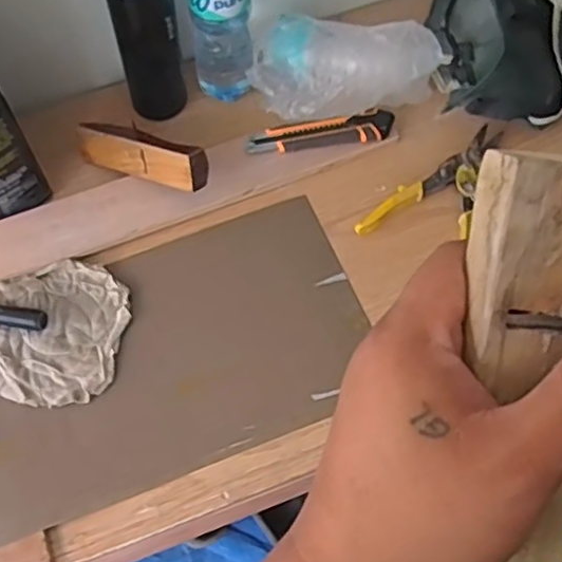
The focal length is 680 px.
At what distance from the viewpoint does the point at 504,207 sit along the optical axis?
0.215 m

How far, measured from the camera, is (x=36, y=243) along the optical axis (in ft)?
2.739

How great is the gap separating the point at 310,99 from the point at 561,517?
27.56 inches

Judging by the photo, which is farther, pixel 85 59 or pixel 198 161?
pixel 85 59

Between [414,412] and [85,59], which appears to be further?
[85,59]

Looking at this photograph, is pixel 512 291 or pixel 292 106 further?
pixel 292 106

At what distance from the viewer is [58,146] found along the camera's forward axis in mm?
942

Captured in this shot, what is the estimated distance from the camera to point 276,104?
0.890 m

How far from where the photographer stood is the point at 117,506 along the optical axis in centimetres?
71.7

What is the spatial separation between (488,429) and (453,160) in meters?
0.755

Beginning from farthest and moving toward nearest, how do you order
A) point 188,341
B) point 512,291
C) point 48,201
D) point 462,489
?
point 48,201
point 188,341
point 512,291
point 462,489

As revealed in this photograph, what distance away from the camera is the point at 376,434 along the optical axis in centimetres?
21.1

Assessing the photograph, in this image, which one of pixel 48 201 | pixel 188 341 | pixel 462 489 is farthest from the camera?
pixel 48 201

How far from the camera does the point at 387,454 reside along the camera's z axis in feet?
0.679

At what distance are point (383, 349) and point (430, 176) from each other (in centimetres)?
71.2

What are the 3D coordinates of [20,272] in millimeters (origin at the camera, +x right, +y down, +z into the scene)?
(-320, -11, 822)

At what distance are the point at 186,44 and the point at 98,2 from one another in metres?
0.124

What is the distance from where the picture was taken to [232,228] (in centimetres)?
87.7

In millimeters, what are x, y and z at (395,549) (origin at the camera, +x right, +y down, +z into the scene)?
(35, 81, 201)

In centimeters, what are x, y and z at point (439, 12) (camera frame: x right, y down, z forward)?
(22.4, -37.9, 99.4)

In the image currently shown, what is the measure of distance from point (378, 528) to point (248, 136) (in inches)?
29.46

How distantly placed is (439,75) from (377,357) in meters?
0.832

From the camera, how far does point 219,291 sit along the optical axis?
2.748 ft
